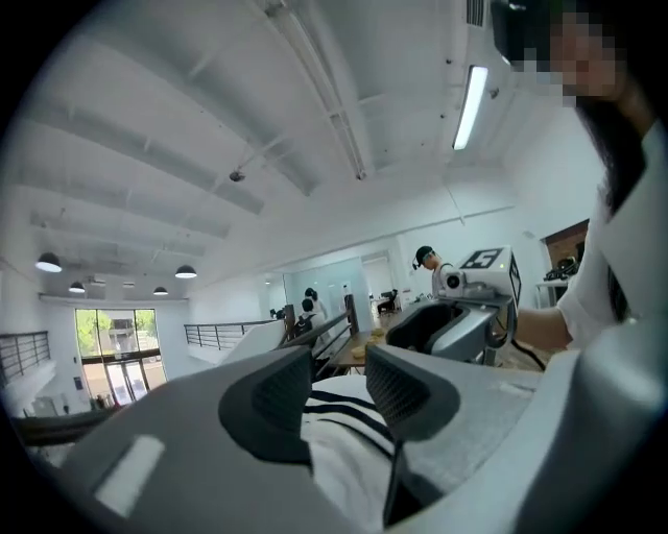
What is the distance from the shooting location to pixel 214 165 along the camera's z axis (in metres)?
1.984

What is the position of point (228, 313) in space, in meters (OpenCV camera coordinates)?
(-3.311, 1.433, 4.214)

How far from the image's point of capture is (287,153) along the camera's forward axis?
214.1 cm

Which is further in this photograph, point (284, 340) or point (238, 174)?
point (284, 340)

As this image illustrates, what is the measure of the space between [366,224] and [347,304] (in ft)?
4.905

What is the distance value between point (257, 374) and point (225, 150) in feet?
9.964

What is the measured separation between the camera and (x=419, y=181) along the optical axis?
250.4cm

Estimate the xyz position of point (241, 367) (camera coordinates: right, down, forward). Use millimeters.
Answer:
(-53, 57, 73)

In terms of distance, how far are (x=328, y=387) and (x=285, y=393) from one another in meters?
0.538

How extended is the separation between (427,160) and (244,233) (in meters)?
4.584

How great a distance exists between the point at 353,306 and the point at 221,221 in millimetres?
3920

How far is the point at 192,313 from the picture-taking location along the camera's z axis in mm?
4954

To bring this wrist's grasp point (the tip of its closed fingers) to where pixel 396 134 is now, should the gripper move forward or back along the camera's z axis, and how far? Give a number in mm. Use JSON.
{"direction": "forward", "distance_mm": 1840}

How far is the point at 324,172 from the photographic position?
9.252 feet

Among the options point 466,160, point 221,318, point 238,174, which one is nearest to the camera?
point 238,174

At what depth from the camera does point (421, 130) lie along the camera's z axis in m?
1.852

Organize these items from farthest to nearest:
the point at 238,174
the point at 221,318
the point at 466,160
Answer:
1. the point at 221,318
2. the point at 466,160
3. the point at 238,174

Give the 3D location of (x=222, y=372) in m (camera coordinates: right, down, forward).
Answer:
(-0.064, 0.061, 0.069)

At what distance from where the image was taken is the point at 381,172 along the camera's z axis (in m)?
2.715

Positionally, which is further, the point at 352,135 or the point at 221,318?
the point at 221,318

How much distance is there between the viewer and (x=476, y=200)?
2083 millimetres

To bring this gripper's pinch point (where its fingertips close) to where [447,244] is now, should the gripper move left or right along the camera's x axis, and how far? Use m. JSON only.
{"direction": "right", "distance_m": 1.981}

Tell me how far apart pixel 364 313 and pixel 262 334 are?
2.862 metres

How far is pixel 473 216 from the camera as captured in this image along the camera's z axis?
2.177 metres

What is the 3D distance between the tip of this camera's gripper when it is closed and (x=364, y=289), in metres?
4.628

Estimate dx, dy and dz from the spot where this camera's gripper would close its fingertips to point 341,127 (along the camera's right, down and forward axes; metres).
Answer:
(0.076, -1.907, 1.577)

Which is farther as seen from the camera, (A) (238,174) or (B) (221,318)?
(B) (221,318)
